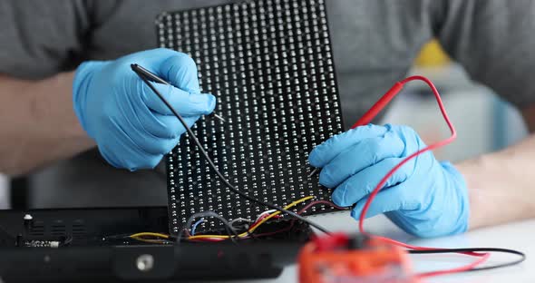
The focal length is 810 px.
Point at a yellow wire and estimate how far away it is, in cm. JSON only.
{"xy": [255, 226], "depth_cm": 71.4}
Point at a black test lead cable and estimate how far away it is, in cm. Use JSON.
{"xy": [208, 158], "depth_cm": 70.8}
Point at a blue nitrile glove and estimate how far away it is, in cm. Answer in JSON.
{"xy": [405, 190], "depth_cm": 73.2}
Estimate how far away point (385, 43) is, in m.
1.02
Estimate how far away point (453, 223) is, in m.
0.80
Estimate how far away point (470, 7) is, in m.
1.01
